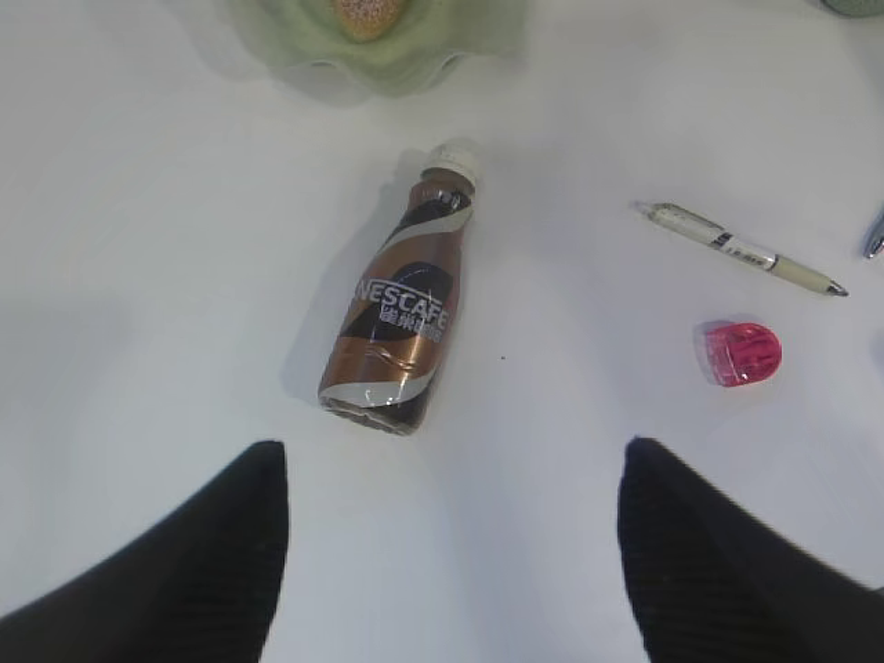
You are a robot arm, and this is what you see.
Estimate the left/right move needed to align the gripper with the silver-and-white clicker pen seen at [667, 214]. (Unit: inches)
5.5 to the right

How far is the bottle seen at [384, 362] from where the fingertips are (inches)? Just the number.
8.8

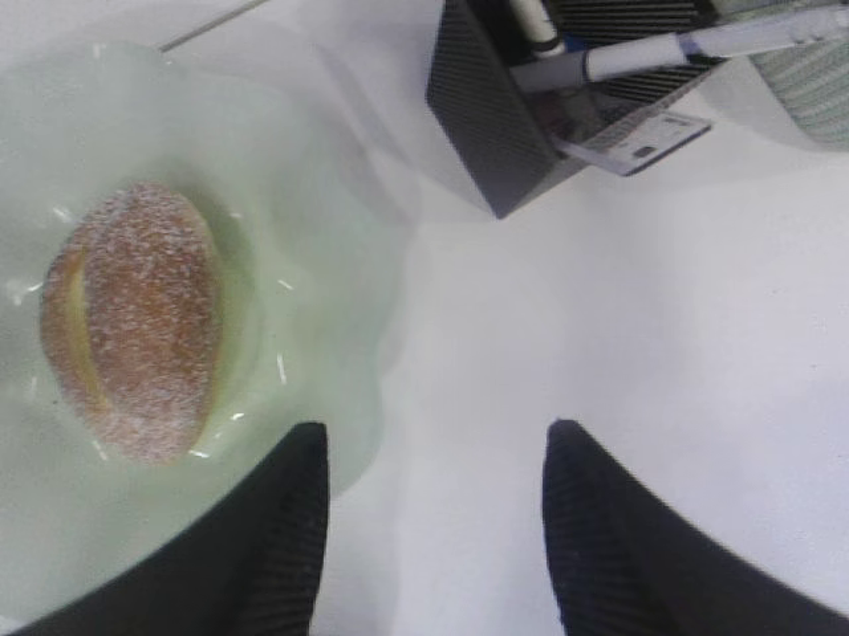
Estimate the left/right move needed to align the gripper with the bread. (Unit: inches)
4.3 to the left

